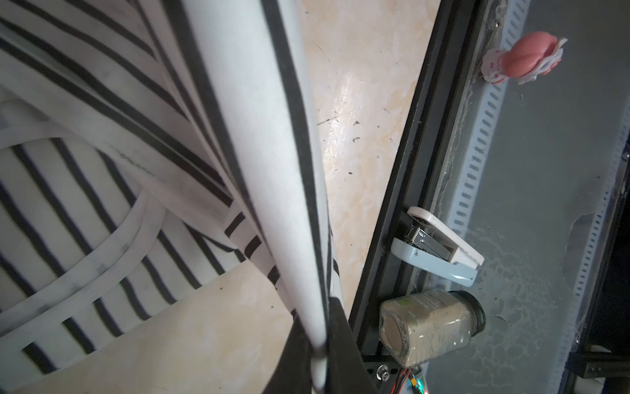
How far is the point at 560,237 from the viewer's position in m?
0.37

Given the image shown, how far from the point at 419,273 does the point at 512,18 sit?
317 millimetres

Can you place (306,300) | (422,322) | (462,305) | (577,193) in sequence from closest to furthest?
(306,300)
(422,322)
(462,305)
(577,193)

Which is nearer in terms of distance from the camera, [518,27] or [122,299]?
[122,299]

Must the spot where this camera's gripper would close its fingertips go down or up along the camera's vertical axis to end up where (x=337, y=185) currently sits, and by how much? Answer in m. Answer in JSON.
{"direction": "up", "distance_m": 0.055}

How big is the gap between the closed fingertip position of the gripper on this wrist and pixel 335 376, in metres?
0.04

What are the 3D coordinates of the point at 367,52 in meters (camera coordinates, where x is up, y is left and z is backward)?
(0.123, -0.049, -0.211)

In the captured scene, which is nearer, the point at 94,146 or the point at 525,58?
the point at 94,146

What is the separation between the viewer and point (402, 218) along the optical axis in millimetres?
242

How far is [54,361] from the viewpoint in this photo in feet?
0.48

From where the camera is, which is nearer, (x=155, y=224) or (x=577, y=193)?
(x=155, y=224)

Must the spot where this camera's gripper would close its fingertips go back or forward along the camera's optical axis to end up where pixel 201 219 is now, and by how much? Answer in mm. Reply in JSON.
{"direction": "forward", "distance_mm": 64}

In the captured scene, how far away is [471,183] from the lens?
0.27 m

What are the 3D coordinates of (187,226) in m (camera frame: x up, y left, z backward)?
(-0.025, 0.095, -0.162)

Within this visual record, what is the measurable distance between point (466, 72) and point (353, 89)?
0.495 ft

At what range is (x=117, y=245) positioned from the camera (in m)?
0.15

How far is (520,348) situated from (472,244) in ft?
0.73

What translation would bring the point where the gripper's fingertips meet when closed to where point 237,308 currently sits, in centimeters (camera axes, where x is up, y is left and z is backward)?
(-4.3, 6.7, -9.3)

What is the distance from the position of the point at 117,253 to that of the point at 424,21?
0.33 metres

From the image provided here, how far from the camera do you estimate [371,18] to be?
209mm

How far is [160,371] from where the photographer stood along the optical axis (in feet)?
0.56

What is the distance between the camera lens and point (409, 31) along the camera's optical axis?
0.23m

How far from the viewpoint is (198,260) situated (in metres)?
0.17

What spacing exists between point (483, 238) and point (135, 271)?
37.7 centimetres

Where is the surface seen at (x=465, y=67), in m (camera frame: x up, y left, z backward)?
(0.131, -0.170, -0.253)

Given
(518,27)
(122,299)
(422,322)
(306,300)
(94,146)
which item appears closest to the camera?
(306,300)

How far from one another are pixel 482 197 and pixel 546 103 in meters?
0.18
